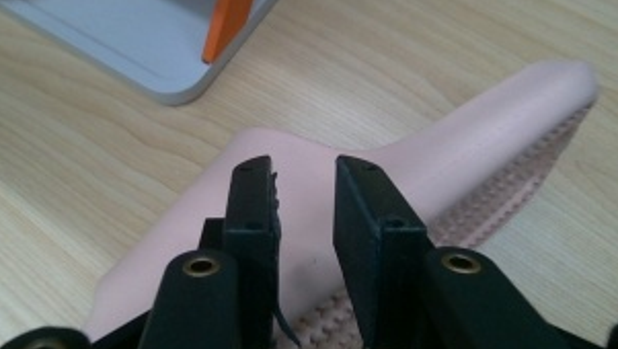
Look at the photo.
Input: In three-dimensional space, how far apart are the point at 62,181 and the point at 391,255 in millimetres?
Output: about 214 mm
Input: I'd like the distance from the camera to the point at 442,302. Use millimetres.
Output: about 65 mm
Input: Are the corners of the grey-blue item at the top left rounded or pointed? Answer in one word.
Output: Rounded
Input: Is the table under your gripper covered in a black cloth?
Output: No, the table has a bare, light wood-grain surface.
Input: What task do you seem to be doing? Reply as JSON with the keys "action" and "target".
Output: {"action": "reach to grasp", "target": "pink object"}
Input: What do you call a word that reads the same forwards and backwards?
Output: A palindrome
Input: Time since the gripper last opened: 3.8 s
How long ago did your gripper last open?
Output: My gripper last opened 3.8 s ago.
